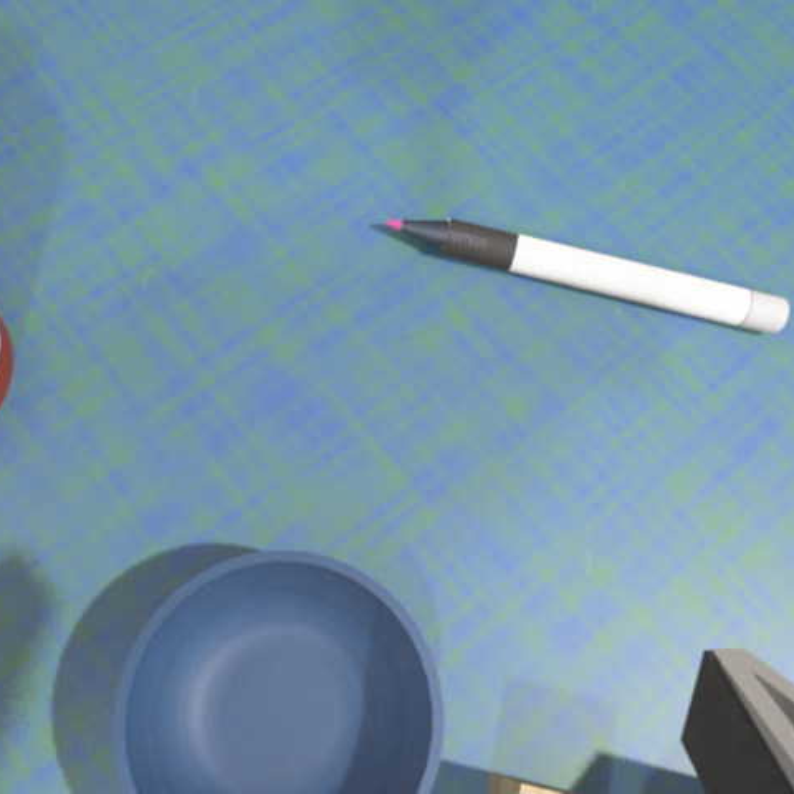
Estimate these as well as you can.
The surface at (351, 48): lateral and vertical shift needed to align the TCP?
I'd say 0.5 in right and 2.3 in up.
The surface at (230, 25): lateral and vertical shift needed to align the TCP?
I'd say 1.3 in left and 2.6 in up.
Along the direction of approach, how far does the marker lie ahead of the tips?
About 7.4 in, forward only.
